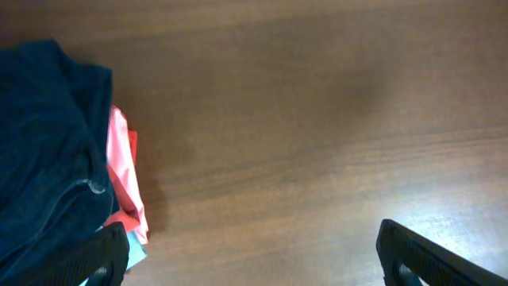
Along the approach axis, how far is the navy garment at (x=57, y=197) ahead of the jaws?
10.5cm

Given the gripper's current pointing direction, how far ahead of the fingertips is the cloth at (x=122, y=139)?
26.2cm

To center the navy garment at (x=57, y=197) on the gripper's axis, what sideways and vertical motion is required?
Left 16.9cm, down 6.6cm

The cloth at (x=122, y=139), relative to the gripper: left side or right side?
Left

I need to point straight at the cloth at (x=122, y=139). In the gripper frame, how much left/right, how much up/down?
Left 18.9cm, down 8.5cm

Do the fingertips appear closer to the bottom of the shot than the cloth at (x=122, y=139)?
Yes

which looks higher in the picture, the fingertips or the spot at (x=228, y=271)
The fingertips

